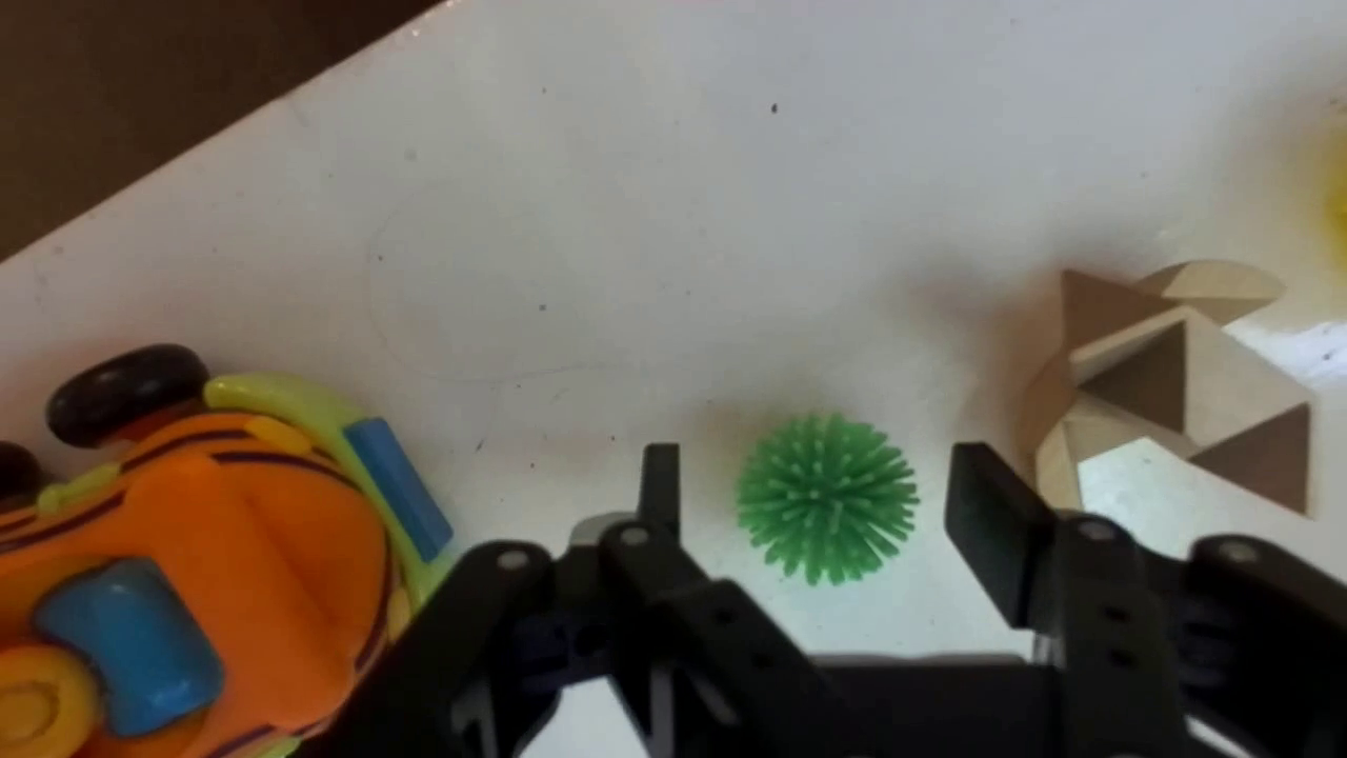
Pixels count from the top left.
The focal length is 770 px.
Taking the camera as the origin, where is the green toy? Express it as x, y, z in inches along x right, y forward, z up.
Answer: 1.2, 6.4, -0.9
